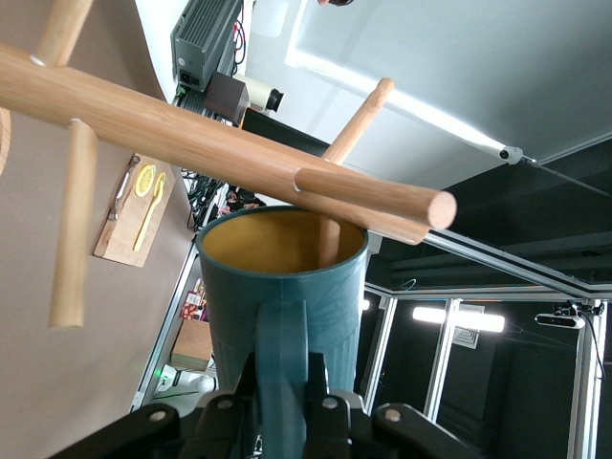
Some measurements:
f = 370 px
**i need the depth for pixel (x=582, y=42)**
2.097 m

**Depth estimate for pixel (x=158, y=77), please.**
0.627 m

**If I'm looking through this camera, how far away is pixel (x=333, y=309)?**
0.156 m

